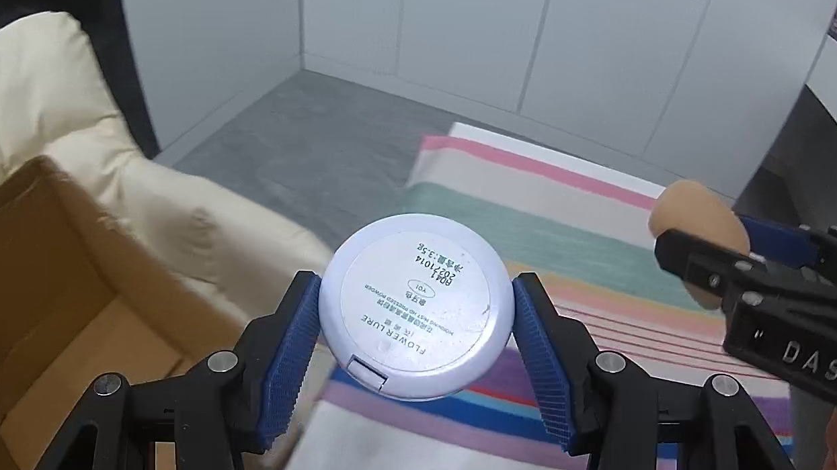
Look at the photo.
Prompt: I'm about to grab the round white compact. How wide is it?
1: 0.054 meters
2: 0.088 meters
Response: 1: 0.054 meters

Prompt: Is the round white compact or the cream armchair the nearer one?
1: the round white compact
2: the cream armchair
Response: 1: the round white compact

